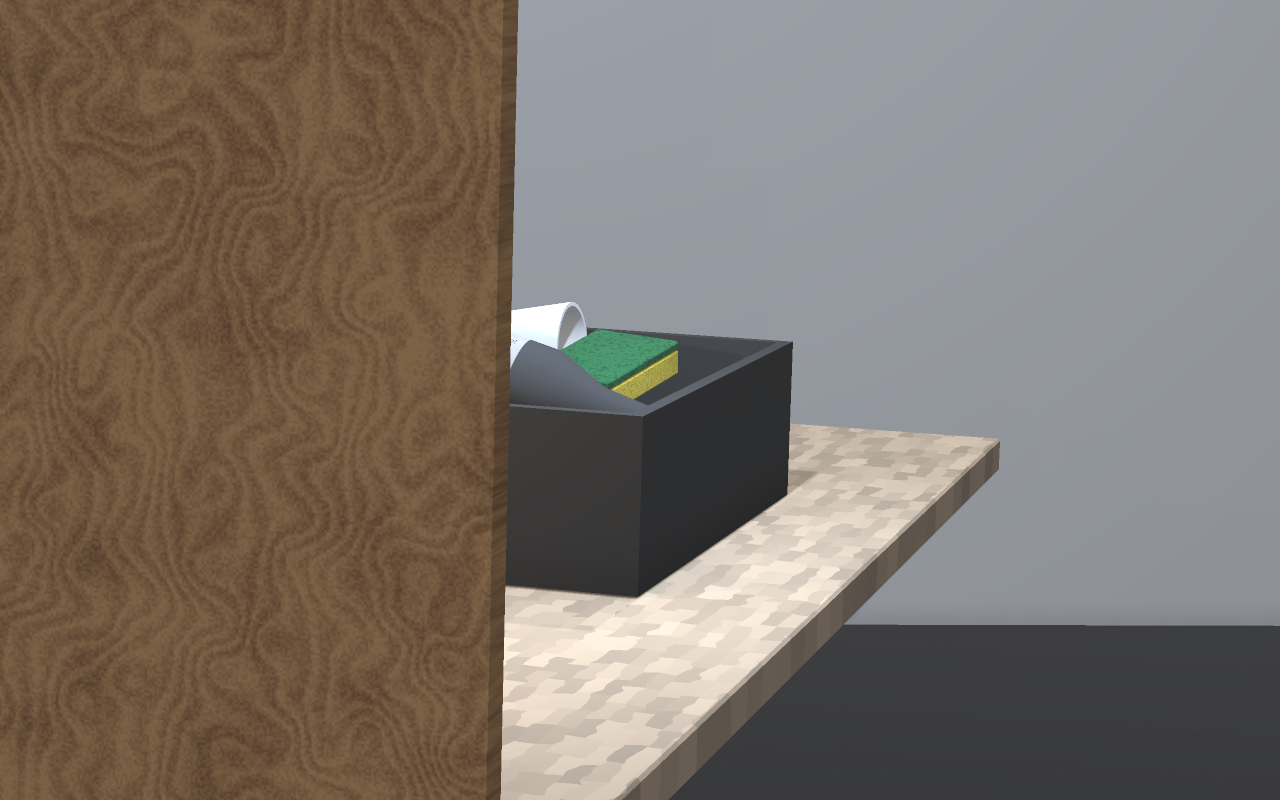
Of pixel (705, 176) and pixel (536, 343), nearest the camera position is pixel (536, 343).
The direct distance between pixel (705, 176) and pixel (1006, 237) works out to 0.5 m.
Seen from the camera, pixel (362, 294) lies at a depth of 1.3 m.
The estimated distance from pixel (536, 343) to pixel (770, 72) is 3.2 m.
Seen from the camera, pixel (663, 337) lies at a depth of 2.4 m.
